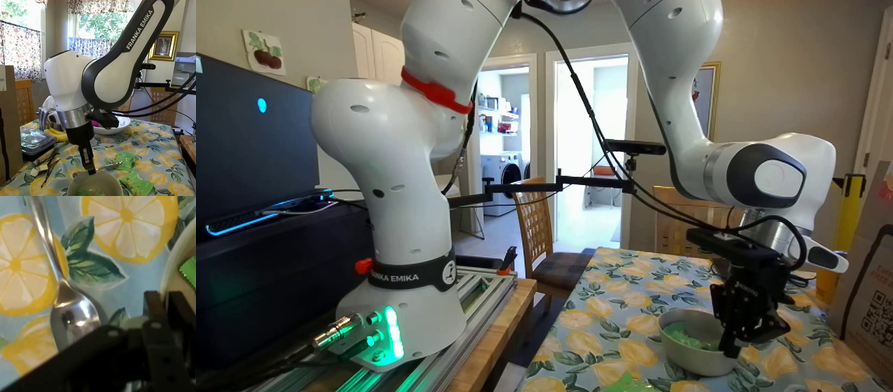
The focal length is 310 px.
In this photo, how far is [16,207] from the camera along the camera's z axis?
242mm

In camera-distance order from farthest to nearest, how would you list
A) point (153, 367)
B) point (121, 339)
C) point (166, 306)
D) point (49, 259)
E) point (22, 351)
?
point (22, 351) → point (49, 259) → point (166, 306) → point (121, 339) → point (153, 367)

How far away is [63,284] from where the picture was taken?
0.774 ft

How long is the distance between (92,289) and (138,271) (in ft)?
0.128

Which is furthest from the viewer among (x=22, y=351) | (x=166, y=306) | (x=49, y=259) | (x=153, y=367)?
(x=22, y=351)

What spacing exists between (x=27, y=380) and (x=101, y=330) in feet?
0.120

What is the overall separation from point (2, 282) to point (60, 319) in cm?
5.8

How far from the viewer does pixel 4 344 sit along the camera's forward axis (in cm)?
25.3

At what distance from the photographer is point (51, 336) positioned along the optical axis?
0.251 metres

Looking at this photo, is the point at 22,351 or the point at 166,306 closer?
the point at 166,306

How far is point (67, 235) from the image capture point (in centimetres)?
24.1

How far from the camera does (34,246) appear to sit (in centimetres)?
24.4

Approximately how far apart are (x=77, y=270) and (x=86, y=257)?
0.039 feet

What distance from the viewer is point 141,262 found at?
0.238 m

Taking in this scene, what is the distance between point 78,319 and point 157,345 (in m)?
0.126

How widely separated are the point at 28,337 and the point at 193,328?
0.522ft

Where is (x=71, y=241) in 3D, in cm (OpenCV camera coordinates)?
(-2.1, -4.2, 24.1)

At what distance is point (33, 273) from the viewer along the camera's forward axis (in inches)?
9.70

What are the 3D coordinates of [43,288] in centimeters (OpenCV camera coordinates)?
(-4.3, -0.5, 24.7)

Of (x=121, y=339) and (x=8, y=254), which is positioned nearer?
(x=121, y=339)

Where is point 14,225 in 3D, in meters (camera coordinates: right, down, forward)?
(-0.066, -0.054, 0.243)

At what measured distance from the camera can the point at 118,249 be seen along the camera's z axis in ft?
0.783

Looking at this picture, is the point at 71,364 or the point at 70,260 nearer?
the point at 71,364
